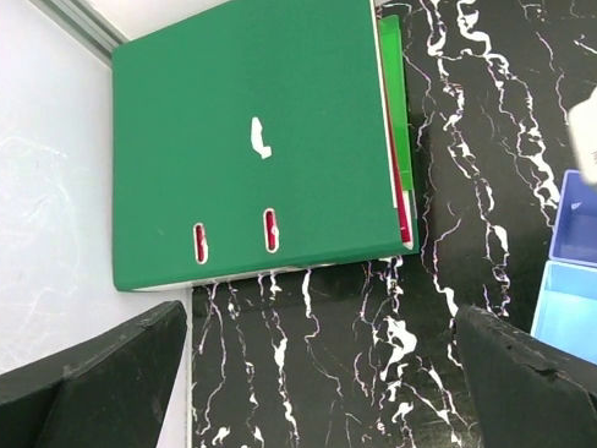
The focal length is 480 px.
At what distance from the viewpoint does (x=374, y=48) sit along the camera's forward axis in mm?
429

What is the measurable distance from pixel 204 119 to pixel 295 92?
103 mm

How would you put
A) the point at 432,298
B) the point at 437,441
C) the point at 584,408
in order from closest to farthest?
the point at 584,408
the point at 437,441
the point at 432,298

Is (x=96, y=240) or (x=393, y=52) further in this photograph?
(x=393, y=52)

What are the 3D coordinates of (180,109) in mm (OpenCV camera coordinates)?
(-123, -119, 513)

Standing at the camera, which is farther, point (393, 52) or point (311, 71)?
point (393, 52)

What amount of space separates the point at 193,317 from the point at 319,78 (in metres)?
0.297

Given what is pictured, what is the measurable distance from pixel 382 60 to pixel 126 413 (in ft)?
1.284

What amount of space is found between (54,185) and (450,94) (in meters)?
0.413

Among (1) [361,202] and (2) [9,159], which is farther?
(2) [9,159]

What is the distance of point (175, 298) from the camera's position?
0.564m

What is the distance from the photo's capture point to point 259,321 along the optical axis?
1.664 feet

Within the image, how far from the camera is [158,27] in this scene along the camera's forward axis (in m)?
0.605

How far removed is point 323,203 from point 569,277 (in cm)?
20.6

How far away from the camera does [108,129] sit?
570mm

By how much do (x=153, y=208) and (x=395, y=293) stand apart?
0.264 metres

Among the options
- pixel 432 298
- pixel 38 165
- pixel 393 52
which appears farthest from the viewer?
pixel 393 52

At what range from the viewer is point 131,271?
50.9 cm

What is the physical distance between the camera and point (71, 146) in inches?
20.21

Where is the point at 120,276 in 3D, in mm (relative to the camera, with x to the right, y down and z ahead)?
(-188, 56, 514)

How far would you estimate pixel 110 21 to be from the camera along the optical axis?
58.8 centimetres

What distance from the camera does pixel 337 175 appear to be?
42.1 cm

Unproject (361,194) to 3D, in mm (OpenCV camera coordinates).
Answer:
(54, -25, 409)
